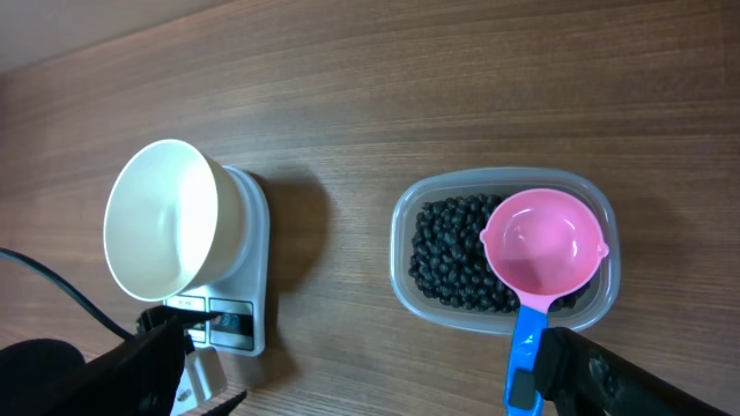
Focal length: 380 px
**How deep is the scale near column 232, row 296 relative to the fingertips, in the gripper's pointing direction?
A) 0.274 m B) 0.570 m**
A

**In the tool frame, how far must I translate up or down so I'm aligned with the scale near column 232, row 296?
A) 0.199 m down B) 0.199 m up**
A

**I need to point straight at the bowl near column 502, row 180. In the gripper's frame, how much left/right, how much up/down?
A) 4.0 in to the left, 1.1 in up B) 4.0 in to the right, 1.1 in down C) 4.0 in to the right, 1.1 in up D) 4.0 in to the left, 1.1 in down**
B

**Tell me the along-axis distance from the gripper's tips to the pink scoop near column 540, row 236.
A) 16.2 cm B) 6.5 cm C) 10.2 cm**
A

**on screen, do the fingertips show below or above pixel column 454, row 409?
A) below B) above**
B

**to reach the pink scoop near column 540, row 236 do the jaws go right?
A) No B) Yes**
B

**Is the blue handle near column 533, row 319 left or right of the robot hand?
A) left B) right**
B

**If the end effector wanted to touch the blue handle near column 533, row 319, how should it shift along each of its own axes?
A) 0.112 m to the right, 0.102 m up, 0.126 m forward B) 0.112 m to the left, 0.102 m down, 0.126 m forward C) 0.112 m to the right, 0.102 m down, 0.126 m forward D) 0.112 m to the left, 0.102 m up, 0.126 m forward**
C

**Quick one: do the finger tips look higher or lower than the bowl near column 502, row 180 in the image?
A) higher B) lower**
B

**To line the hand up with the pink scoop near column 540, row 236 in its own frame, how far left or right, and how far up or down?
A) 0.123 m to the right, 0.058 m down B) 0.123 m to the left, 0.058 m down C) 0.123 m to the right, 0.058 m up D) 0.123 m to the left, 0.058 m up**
A

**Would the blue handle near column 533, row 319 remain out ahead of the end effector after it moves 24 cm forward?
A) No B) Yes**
A

